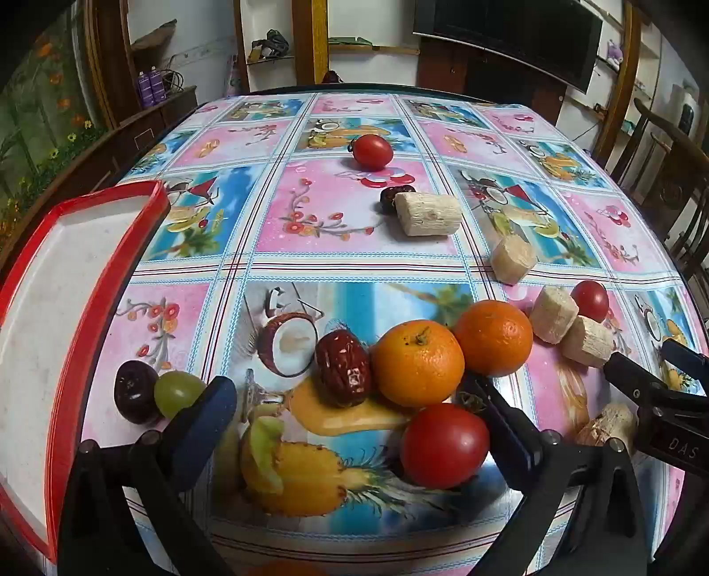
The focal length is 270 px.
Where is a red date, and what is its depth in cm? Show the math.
Pixel: (342, 367)
Edges: (338, 328), (347, 406)
Size in pixels = sqrt((347 - 338)^2 + (406 - 328)^2) = 79 px
Real size ≈ 3.1 cm
Distance = focal length * real size / size in pixels = 270 * 3.1 / 79 = 10.6 cm
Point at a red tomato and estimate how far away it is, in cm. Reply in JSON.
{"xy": [444, 445], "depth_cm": 7.6}
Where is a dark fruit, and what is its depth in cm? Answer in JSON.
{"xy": [390, 198], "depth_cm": 17.1}
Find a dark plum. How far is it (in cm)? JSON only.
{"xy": [134, 391], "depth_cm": 8.8}
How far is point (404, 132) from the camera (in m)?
0.277
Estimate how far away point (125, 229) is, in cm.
17.5
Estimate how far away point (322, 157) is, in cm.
23.2
